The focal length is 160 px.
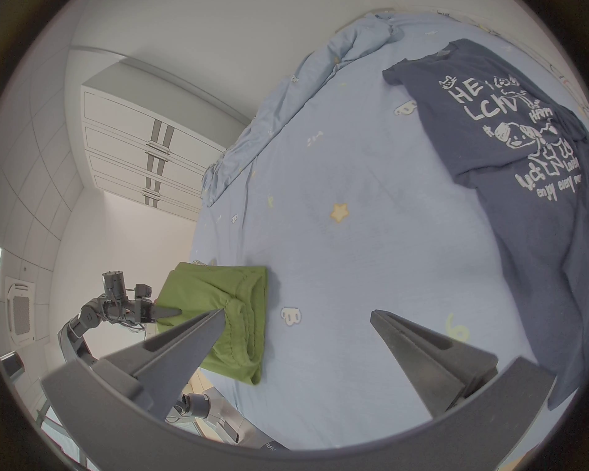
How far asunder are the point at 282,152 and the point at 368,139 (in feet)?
0.956

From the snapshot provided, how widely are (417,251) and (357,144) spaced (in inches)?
8.64

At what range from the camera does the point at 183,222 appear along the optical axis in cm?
221.2

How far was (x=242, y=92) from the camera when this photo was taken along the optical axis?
1.124 meters

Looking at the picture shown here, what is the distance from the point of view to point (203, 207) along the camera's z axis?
1.240 meters

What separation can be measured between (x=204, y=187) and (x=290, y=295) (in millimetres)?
1149

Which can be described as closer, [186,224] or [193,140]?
[193,140]

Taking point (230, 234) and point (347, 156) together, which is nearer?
point (347, 156)

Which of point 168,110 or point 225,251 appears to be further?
point 168,110

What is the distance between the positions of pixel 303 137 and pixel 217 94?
4.713 ft

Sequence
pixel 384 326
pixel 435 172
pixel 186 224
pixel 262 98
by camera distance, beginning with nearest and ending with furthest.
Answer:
pixel 384 326
pixel 435 172
pixel 262 98
pixel 186 224

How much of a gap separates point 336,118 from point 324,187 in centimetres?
20.0

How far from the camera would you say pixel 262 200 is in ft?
1.527

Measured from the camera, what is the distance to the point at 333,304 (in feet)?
0.717

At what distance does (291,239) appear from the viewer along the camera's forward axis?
0.324m

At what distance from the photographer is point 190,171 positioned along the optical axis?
135.4cm

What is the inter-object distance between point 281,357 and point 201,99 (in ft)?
6.258

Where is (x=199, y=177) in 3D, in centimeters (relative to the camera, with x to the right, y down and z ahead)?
(-97.4, -59.1, 145.9)

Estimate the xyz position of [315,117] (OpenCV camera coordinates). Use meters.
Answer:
(0.061, -0.343, 0.401)

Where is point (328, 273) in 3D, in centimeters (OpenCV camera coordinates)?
(5.2, 5.8, 24.0)

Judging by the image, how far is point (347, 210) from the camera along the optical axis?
0.812 feet

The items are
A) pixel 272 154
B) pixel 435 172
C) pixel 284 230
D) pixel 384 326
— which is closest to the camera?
pixel 384 326

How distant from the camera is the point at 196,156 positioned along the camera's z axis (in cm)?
120.6
